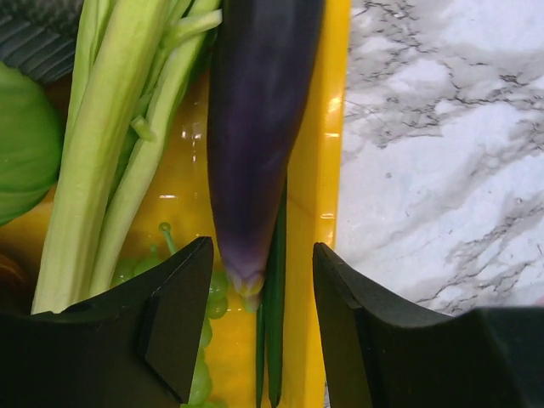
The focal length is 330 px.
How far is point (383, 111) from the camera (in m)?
0.22
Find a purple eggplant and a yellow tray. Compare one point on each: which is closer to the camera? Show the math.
Purple eggplant: pixel (263, 59), depth ≈ 13.4 cm
Yellow tray: pixel (176, 200), depth ≈ 20.8 cm
Comparison: 13.4 < 20.8
Answer: purple eggplant
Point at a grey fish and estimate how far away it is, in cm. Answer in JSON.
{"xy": [38, 29], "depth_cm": 12.9}
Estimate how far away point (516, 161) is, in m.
0.25
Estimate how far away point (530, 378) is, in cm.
3.0
